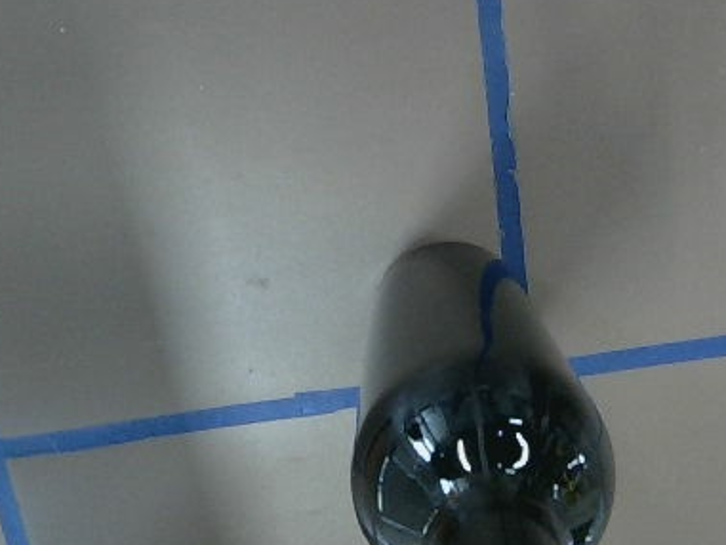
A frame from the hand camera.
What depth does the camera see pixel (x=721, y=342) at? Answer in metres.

0.380 m.

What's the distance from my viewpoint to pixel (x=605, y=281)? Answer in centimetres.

37.5 cm.

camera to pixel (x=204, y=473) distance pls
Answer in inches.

15.9 in.

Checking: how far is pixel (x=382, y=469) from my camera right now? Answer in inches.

8.9 in.

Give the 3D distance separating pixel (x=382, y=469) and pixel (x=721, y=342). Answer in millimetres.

220 mm.

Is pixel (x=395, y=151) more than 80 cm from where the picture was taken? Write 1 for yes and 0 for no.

0

